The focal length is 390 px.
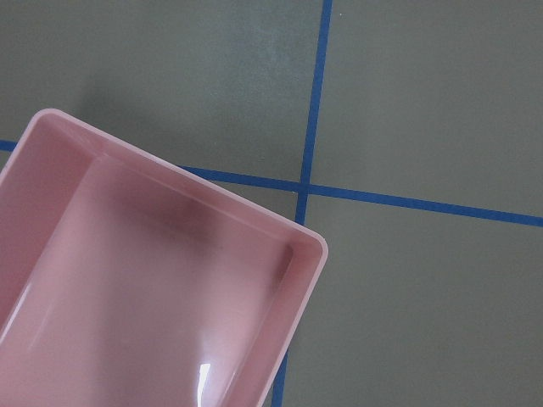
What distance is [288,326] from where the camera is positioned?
11.69 inches

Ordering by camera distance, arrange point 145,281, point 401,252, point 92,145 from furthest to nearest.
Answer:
point 401,252
point 145,281
point 92,145

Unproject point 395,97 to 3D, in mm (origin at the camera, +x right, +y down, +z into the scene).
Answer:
(133, -113, 423)

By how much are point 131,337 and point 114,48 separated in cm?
29.2

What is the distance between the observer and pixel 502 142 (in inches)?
16.77

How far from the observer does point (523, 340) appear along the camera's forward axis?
40.4cm

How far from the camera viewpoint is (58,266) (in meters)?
0.373

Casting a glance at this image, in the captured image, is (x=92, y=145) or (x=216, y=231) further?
(x=216, y=231)

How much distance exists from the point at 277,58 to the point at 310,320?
275 millimetres

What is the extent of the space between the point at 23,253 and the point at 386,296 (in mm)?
345

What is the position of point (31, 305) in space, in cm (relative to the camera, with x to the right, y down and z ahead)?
(-22.6, 9.7, 36.8)

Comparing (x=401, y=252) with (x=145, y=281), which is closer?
(x=145, y=281)

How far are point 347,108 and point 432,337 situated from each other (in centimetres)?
25.2

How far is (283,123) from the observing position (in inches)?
16.17

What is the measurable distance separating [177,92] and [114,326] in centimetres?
23.9

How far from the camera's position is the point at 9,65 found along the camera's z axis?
39.7cm

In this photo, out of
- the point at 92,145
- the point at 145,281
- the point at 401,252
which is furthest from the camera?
the point at 401,252

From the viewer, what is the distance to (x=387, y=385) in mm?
389

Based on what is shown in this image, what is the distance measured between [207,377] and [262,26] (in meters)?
0.363

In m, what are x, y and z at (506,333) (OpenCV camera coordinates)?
(0.242, 0.136, 0.403)

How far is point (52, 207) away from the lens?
1.180ft

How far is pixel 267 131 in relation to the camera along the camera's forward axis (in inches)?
16.10
